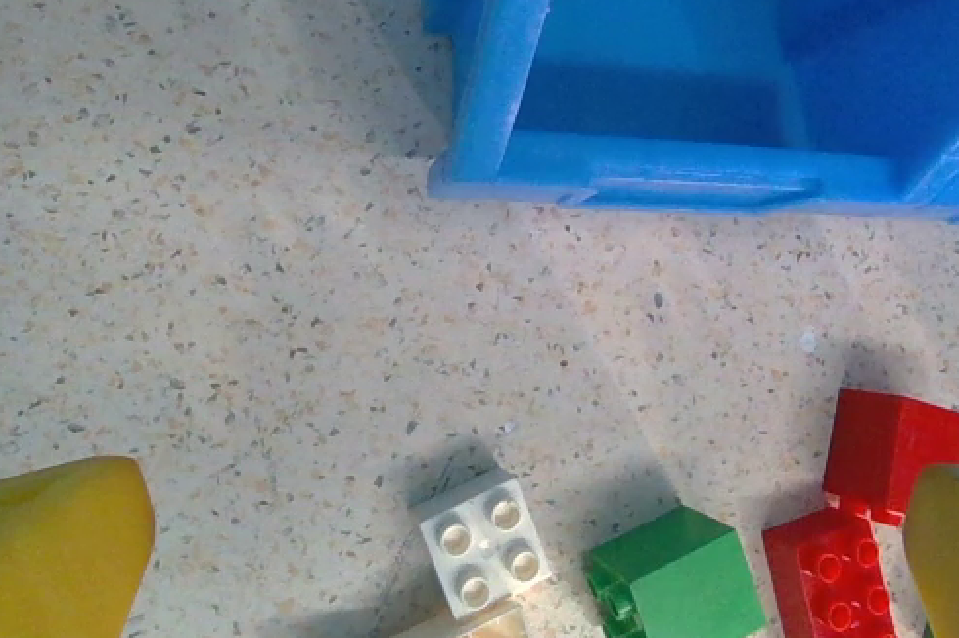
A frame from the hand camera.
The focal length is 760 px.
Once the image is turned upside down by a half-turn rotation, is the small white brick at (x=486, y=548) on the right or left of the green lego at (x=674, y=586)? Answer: Right.
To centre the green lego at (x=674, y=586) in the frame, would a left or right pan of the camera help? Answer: Right.
